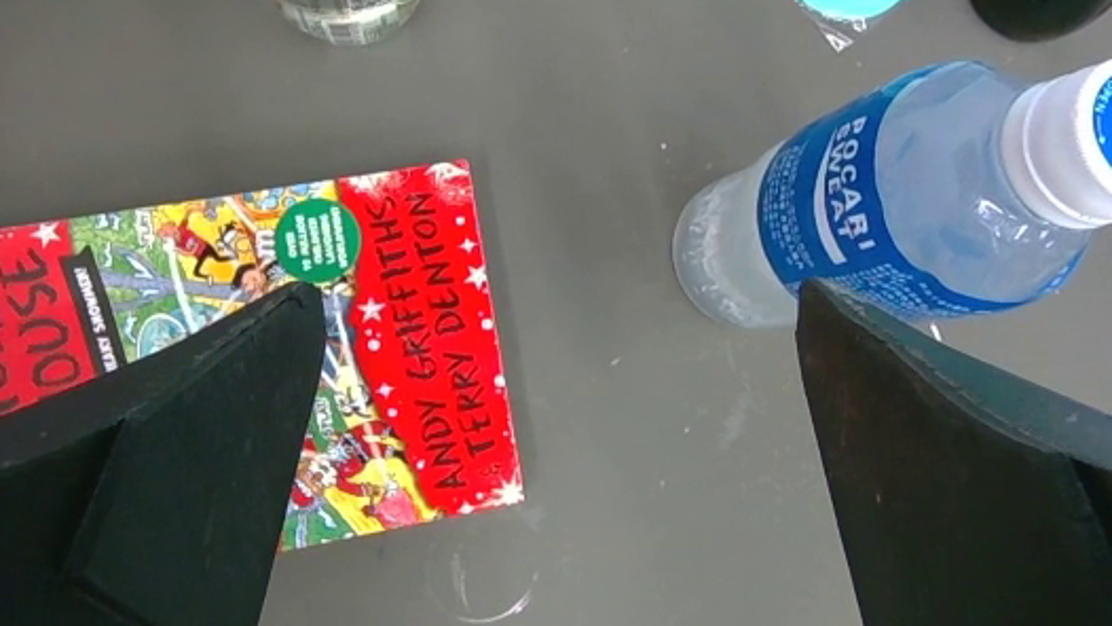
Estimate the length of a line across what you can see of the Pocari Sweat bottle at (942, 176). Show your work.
Physical size ~ 6.0 cm
Endpoints: (933, 66), (955, 314)
Size in pixels = sqrt((955 - 933)**2 + (314 - 66)**2) = 249 px
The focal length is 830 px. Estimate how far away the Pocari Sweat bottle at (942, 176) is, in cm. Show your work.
Depth = focal length * physical size / size in pixels = 830 * 6.0 / 249 = 20.0 cm
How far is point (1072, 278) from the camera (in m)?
0.369
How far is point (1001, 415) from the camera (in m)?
0.084
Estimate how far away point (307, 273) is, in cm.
30.6
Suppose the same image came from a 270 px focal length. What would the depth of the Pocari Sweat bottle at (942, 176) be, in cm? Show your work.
Depth = focal length * physical size / size in pixels = 270 * 6.0 / 249 = 6.5 cm
